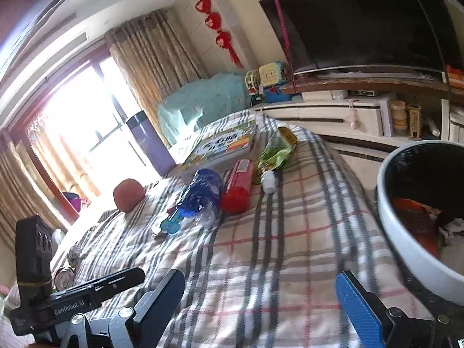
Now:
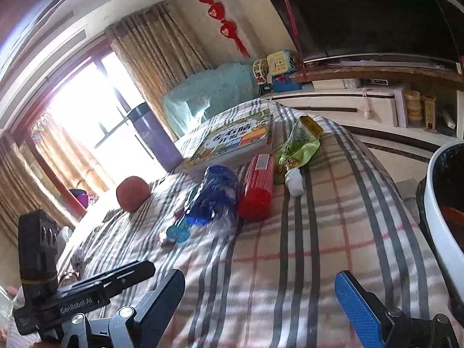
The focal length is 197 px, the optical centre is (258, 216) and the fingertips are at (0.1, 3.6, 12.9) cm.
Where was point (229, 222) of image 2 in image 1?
[213, 214]
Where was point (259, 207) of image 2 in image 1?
[238, 202]
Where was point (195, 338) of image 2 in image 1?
[180, 309]
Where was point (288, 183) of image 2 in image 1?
[263, 182]
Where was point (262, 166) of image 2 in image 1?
[243, 169]
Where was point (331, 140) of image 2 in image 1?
[304, 147]
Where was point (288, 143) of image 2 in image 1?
[266, 150]
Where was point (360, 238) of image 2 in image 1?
[318, 224]
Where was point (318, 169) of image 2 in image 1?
[290, 171]
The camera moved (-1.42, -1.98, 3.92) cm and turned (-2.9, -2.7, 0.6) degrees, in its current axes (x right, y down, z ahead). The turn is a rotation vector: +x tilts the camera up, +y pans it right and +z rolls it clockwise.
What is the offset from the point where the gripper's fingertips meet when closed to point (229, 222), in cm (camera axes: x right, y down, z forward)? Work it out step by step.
In image 1: (213, 214)
Lens distortion: small
With the camera's turn undone = (213, 214) rotated by (2.9, 2.7, -0.6) degrees = (223, 204)
Parallax in y = 204 - 222 = -18 px
Pixels from centre = 204 - 216 = -12 px
Depth = (focal length × move down - pixels from centre × move ahead) / parallax = (197 × (-1.98) - (-12) × 3.92) / (-18) = (-390.06 - (-47.04)) / (-18) = -343.02 / (-18) = 19.1 cm
Right of the camera = (x - centre x) × depth / focal length = (229 - 258) × 19.1 / 197 = -2.8 cm
Down from the camera = (y - centre y) × depth / focal length = (222 - 216) × 19.1 / 197 = 0.6 cm
Offset = (right, down, depth) - fingertips = (-2.8, 0.6, 19.1) - (0.1, 3.6, 12.9) = (-2.9, -3.0, 6.2) cm
If I closed now, would that point be between the fingertips? no
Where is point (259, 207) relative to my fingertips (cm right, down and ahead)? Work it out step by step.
In image 1: (238, 202)
Lens distortion: small
With the camera's turn undone = (238, 202) rotated by (2.9, 2.7, -0.6) degrees = (247, 192)
Parallax in y = 192 - 207 = -15 px
Pixels from centre = 192 - 216 = -24 px
Depth = (focal length × move down - pixels from centre × move ahead) / parallax = (197 × (-1.98) - (-24) × 3.92) / (-15) = (-390.06 - (-94.08)) / (-15) = -295.98 / (-15) = 19.7 cm
Right of the camera = (x - centre x) × depth / focal length = (259 - 258) × 19.7 / 197 = 0.1 cm
Down from the camera = (y - centre y) × depth / focal length = (207 - 216) × 19.7 / 197 = -0.9 cm
Offset = (right, down, depth) - fingertips = (0.1, -0.9, 19.7) - (0.1, 3.6, 12.9) = (0.0, -4.5, 6.8) cm
If I closed now, would that point be between the fingertips? no
